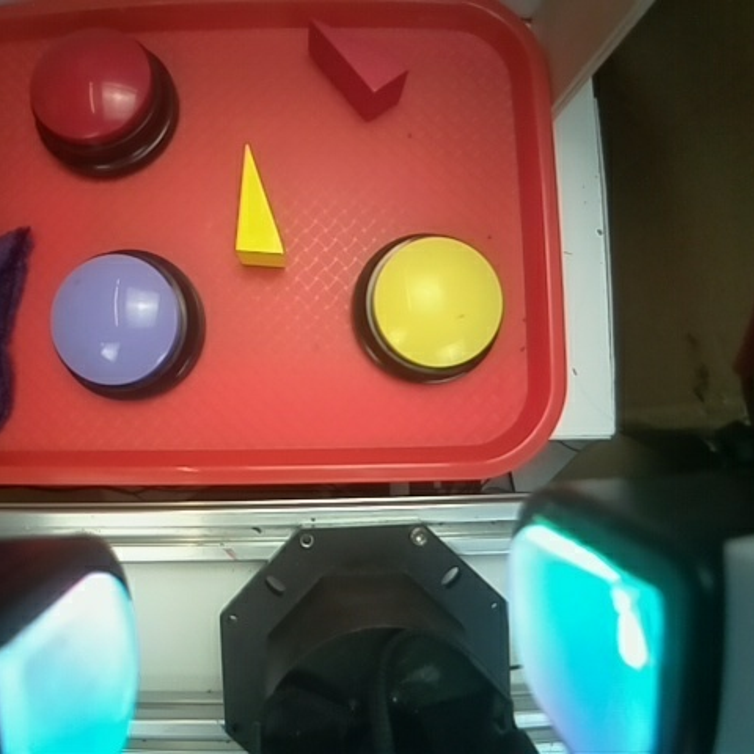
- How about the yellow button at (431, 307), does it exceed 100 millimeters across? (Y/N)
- N
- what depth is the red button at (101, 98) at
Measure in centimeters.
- approximately 27.8 centimeters
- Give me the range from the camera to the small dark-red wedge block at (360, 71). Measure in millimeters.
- approximately 288 millimeters
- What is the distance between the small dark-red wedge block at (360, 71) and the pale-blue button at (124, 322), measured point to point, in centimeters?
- approximately 19.4 centimeters
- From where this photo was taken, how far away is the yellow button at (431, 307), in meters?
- approximately 0.281 meters
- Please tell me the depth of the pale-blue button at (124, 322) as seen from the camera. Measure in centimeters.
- approximately 27.5 centimeters
